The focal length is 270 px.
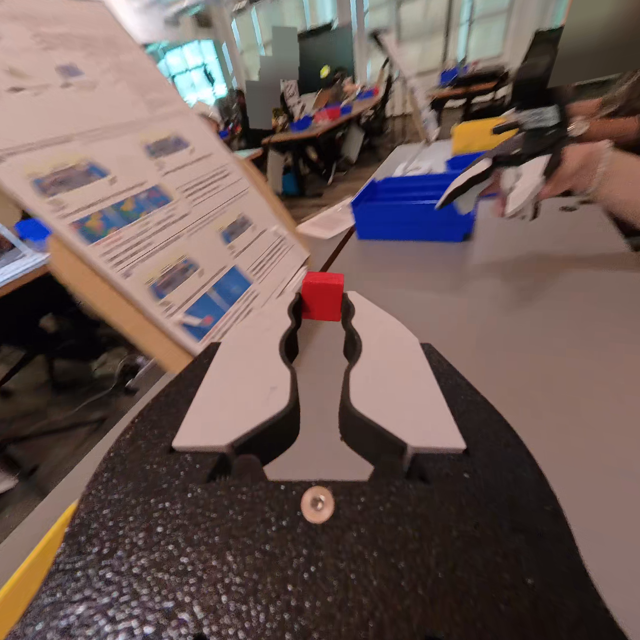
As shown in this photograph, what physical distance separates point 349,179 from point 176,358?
409.9 cm

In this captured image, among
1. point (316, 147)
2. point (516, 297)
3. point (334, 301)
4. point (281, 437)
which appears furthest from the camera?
point (316, 147)

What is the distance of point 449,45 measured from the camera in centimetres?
485.5

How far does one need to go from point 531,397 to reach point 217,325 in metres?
0.410

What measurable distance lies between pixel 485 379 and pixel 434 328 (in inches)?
4.55

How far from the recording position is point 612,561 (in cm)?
23.0

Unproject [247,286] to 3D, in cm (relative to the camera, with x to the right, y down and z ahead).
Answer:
(-10.7, -5.0, 39.9)

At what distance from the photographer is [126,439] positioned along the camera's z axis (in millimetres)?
63

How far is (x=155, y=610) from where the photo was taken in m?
0.038

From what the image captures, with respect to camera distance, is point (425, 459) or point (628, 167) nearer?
point (425, 459)

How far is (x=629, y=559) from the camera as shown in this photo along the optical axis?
0.229 metres

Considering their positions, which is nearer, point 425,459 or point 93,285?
point 425,459

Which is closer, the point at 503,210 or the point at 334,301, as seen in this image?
the point at 334,301

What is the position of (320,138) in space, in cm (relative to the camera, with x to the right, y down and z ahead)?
(0.2, -221.2, 328.3)

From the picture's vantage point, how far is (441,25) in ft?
15.844

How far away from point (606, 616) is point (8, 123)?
0.455 m

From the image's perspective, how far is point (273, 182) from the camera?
3.392 metres

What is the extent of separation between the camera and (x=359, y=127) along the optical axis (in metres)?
3.913

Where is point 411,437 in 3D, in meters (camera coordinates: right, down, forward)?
(0.021, 0.028, 0.064)

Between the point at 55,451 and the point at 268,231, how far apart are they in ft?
5.488

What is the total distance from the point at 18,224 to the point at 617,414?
86.55 inches

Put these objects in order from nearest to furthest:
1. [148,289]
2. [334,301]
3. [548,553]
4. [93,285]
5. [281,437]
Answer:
[548,553] → [281,437] → [334,301] → [93,285] → [148,289]

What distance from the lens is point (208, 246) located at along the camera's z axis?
368 millimetres
